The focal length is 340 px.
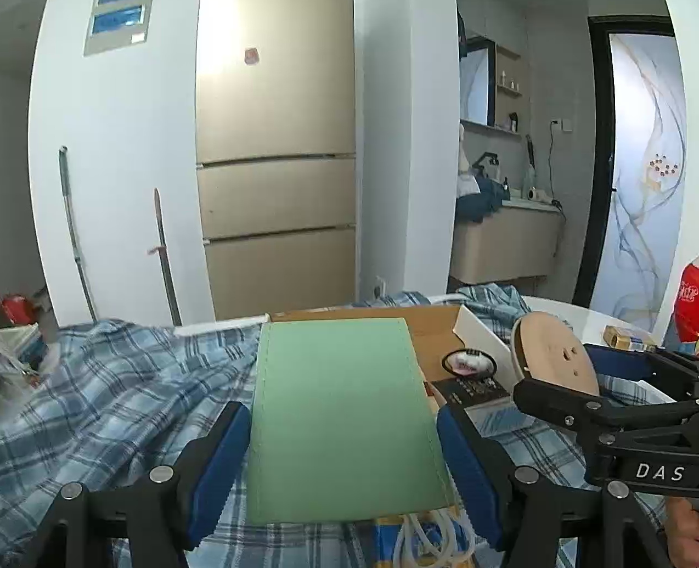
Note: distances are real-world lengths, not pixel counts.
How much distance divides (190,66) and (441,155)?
1.194m

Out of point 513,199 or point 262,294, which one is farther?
point 513,199

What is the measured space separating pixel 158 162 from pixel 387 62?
1112 millimetres

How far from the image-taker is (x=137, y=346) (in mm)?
355

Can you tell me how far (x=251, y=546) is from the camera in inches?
6.16

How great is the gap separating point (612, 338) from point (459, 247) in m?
1.198

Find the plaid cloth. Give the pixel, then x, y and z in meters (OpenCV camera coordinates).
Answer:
(114, 404), at (-0.221, 0.107, 0.245)

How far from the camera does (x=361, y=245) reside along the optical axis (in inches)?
71.41

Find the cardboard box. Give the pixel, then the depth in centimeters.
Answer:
(440, 321), 41.5 centimeters

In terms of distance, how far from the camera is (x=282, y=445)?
10.6 cm

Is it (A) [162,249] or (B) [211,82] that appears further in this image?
(A) [162,249]

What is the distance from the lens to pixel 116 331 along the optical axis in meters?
0.342

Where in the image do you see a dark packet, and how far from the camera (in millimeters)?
(476, 390), 281 millimeters

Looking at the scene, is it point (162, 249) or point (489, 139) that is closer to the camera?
point (162, 249)

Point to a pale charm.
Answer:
[471, 363]

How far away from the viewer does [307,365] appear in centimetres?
13.3

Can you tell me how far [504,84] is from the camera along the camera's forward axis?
5.645 ft

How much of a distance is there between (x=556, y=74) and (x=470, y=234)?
142.3 cm

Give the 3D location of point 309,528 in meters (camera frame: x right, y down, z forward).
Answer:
(-0.025, 0.150, 0.167)

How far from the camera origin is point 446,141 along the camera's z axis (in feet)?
4.224

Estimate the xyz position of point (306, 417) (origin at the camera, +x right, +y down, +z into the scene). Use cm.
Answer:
(-1.6, 4.8, 11.5)

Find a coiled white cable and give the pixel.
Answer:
(427,549)
